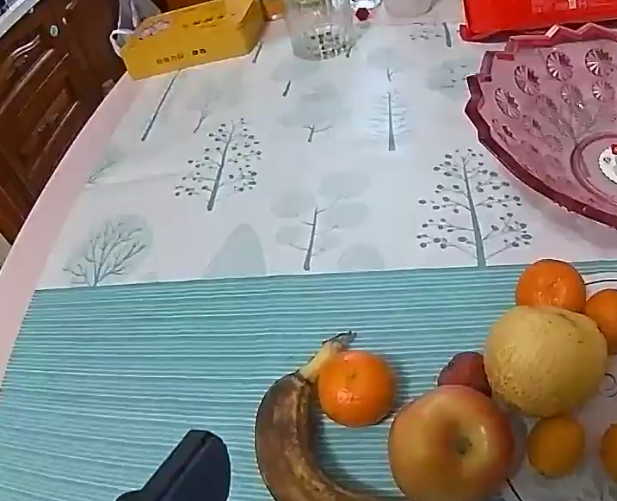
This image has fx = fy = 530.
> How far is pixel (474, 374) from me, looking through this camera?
280 mm
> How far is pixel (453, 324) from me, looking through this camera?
333 mm
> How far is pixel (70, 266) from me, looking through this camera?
468 mm
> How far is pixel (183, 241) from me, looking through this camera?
445 mm
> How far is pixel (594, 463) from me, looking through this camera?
250 mm
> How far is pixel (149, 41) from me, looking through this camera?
646 mm
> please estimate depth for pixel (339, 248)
398 mm
